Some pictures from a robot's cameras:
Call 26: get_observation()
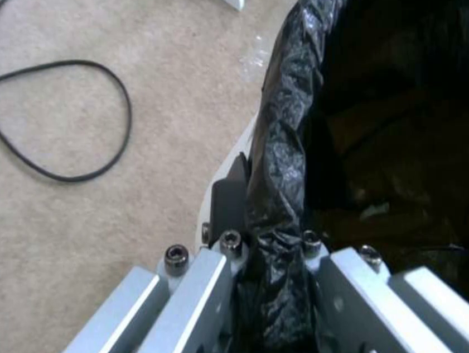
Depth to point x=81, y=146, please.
44.8 centimetres
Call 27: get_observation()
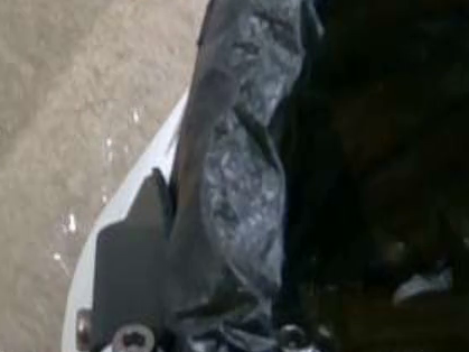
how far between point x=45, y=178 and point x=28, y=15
13.3 centimetres
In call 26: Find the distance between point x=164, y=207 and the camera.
45.4 centimetres
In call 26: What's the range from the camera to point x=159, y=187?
46.5 centimetres
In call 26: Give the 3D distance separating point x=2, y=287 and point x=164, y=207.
22.7 centimetres
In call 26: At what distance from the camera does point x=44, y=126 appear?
44.0 centimetres
